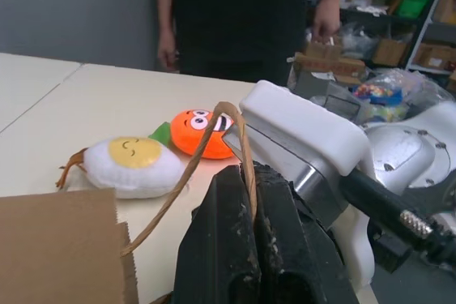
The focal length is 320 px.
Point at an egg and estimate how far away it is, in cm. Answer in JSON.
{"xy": [136, 166], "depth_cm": 27.9}
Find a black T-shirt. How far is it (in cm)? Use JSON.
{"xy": [239, 2], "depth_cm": 85.0}
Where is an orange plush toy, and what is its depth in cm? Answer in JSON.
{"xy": [189, 124], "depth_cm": 35.6}
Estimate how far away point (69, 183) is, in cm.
31.5
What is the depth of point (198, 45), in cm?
87.2
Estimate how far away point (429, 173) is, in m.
0.179
